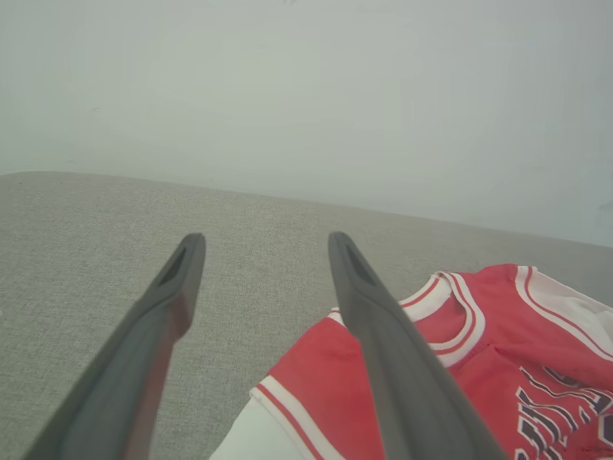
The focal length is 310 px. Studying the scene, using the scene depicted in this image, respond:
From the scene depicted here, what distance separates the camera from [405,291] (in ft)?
1.05

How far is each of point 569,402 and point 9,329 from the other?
15.59 inches

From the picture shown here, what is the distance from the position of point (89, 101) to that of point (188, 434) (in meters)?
0.58

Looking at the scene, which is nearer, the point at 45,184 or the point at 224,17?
the point at 45,184

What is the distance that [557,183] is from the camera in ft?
2.19

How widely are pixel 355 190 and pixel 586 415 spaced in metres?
0.48

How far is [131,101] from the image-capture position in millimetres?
517

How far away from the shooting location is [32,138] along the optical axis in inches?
21.09

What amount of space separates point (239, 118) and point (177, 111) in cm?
11.0

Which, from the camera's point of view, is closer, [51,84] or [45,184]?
[45,184]

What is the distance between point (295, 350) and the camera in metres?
0.23

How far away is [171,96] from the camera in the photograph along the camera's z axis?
52.0 cm

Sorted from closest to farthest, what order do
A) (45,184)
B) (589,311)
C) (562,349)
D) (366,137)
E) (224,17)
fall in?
(562,349) < (589,311) < (45,184) < (224,17) < (366,137)

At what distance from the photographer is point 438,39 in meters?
0.51

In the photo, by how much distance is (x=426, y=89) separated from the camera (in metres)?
0.55

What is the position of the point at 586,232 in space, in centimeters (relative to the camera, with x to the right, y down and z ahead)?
(63.6, 0.6, 74.5)

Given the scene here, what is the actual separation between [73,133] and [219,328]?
1.779 ft

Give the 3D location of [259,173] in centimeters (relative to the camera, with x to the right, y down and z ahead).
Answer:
(-9.3, -11.2, 60.9)

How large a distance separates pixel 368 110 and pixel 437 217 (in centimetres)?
28.4

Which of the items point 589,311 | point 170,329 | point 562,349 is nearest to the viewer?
point 170,329

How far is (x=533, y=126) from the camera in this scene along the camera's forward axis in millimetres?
599

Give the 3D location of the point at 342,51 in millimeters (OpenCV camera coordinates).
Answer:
(58, -292, 506)

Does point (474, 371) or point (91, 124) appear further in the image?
point (91, 124)
